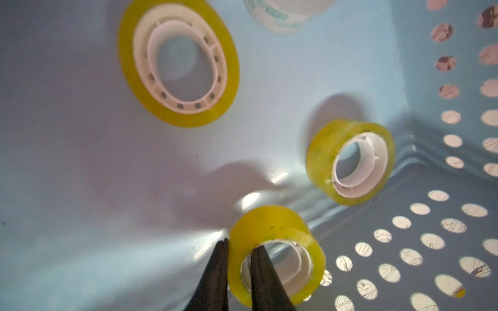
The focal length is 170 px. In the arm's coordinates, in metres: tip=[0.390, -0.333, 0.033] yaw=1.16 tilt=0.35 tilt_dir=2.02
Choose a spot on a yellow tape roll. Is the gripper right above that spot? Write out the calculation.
Yellow tape roll: pixel (275, 223)
Where the gripper would land: (240, 251)
Offset right in the image ≈ 0.013 m
Offset up in the image ≈ 0.022 m
Image right, in the arm's axes = (cos(yaw), sin(yaw)) = (cos(1.16), sin(1.16)) = (0.399, 0.917)
Image up, in the arm's axes = (-sin(yaw), cos(yaw)) = (-0.917, 0.399)
Move = offset right × image right + offset up × image up = 0.013 × (0.399, 0.917) + 0.022 × (-0.917, 0.399) = (-0.015, 0.021) m
Target = tip + move = (0.390, -0.333) + (-0.015, 0.021) = (0.375, -0.312) m
Length of the move = √((-0.015)² + 0.021²) = 0.026 m
Lined up (within 0.02 m)? 0.026 ≥ 0.02, so no
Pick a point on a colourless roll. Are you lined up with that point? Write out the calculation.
Colourless roll: pixel (283, 16)
Where the gripper would land: (240, 251)
Offset right in the image ≈ 0.020 m
Offset up in the image ≈ 0.108 m
Image right, in the arm's axes = (cos(yaw), sin(yaw)) = (cos(1.16), sin(1.16)) = (0.399, 0.917)
Image up, in the arm's axes = (-sin(yaw), cos(yaw)) = (-0.917, 0.399)
Move = offset right × image right + offset up × image up = 0.020 × (0.399, 0.917) + 0.108 × (-0.917, 0.399) = (-0.091, 0.061) m
Target = tip + move = (0.390, -0.333) + (-0.091, 0.061) = (0.299, -0.272) m
Length of the move = √((-0.091)² + 0.061²) = 0.110 m
Lined up (within 0.02 m)? 0.110 ≥ 0.02, so no
